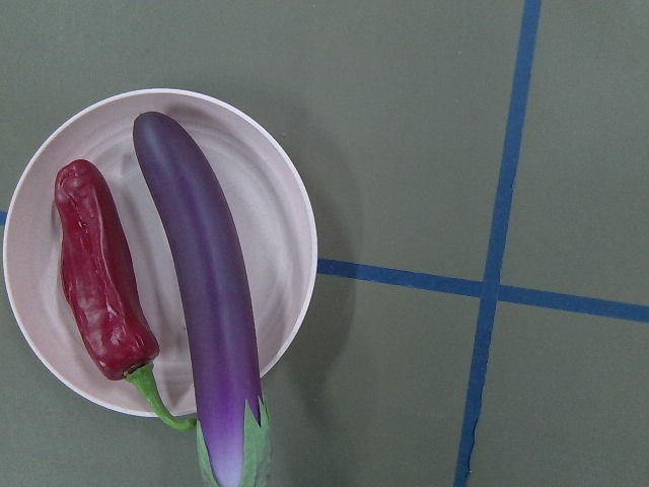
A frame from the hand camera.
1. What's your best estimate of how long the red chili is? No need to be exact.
I make the red chili about 5 inches.
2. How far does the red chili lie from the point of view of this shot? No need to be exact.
Its depth is about 11 inches.
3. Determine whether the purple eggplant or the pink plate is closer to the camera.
That's the purple eggplant.
